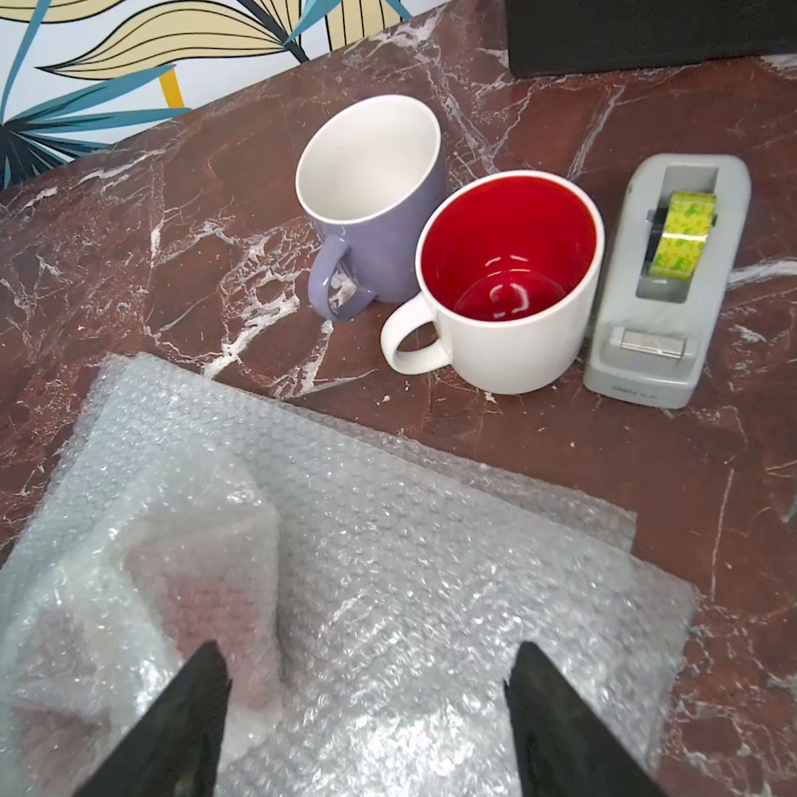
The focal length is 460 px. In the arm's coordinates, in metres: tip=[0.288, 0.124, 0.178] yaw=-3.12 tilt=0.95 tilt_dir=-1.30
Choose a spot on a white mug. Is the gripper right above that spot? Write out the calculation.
White mug: at (513, 348)
Where the gripper would land: (468, 651)
Gap right in the picture: about 0.041 m
Gap up in the picture: about 0.122 m
Picture right, in the arm's axes = (cos(yaw), sin(yaw)) = (cos(-3.12), sin(-3.12)) = (-1.000, -0.022)
Picture up, in the arm's axes = (-sin(yaw), cos(yaw)) = (0.022, -1.000)
Move = gap right * picture right + gap up * picture up = 0.041 * (-1.000, -0.022) + 0.122 * (0.022, -1.000) = (-0.038, -0.123) m
Goal = tip + move = (0.288, 0.124) + (-0.038, -0.123) = (0.250, 0.001) m
Distance to move = sqrt((-0.038)^2 + (-0.123)^2) = 0.129 m
Lined up (within 0.02 m)? 0.129 >= 0.02, so no
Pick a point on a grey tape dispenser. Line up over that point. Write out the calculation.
Grey tape dispenser: at (663, 284)
Where the gripper would land: (468, 651)
Gap right in the picture: about 0.117 m
Gap up in the picture: about 0.159 m
Picture right, in the arm's axes = (cos(yaw), sin(yaw)) = (cos(-3.12), sin(-3.12)) = (-1.000, -0.022)
Picture up, in the arm's axes = (-sin(yaw), cos(yaw)) = (0.022, -1.000)
Move = gap right * picture right + gap up * picture up = 0.117 * (-1.000, -0.022) + 0.159 * (0.022, -1.000) = (-0.114, -0.162) m
Goal = tip + move = (0.288, 0.124) + (-0.114, -0.162) = (0.174, -0.038) m
Distance to move = sqrt((-0.114)^2 + (-0.162)^2) = 0.198 m
Lined up to begin with (within 0.02 m)? 0.198 >= 0.02, so no
